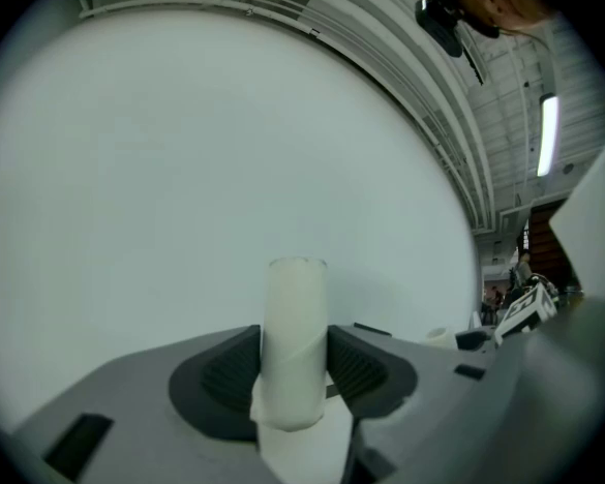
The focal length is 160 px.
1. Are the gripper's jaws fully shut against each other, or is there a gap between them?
The jaws are partly open, with a gap between them taken up by a pale cylinder.
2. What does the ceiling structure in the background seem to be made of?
It looks like painted metal, with ribbed panels and beams.
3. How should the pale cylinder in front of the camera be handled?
Hold it by its sides with gentle, even pressure so it doesn't get crushed or slip.
4. Can you tell how far the spot near <295, 336> is from the camera? Give it in centimeters. Round it. Don't use digits.
Nine centimetres
